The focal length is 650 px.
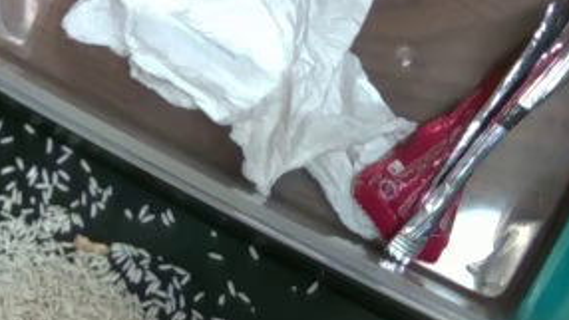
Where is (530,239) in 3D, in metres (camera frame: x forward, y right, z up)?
(0.282, 0.104, -0.034)

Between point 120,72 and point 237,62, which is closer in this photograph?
point 237,62

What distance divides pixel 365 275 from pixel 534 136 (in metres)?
0.13

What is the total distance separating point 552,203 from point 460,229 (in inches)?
1.57

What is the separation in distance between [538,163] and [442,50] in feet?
0.21

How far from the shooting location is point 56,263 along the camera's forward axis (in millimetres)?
291

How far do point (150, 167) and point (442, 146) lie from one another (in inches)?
4.63

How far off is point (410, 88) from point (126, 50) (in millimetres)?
128

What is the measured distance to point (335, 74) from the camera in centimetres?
25.6

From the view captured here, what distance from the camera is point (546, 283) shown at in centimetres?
27.3

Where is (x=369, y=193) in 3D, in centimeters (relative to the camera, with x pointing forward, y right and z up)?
(27.3, 3.5, -1.4)

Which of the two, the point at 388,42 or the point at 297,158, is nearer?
the point at 297,158

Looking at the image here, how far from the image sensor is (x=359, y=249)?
271mm

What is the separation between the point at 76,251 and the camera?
0.29 m

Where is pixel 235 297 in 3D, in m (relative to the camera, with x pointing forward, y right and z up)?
(0.285, -0.022, -0.061)

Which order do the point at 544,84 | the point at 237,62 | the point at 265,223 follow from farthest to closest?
the point at 237,62
the point at 544,84
the point at 265,223

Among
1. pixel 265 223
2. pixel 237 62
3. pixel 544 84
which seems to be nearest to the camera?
pixel 265 223

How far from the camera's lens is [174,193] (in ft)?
0.96

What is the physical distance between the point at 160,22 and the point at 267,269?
4.58 inches

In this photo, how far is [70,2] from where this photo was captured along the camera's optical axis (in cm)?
30.8

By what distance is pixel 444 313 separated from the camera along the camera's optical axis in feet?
0.62

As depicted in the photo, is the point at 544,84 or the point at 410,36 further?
the point at 410,36

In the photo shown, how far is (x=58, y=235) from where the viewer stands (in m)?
0.29
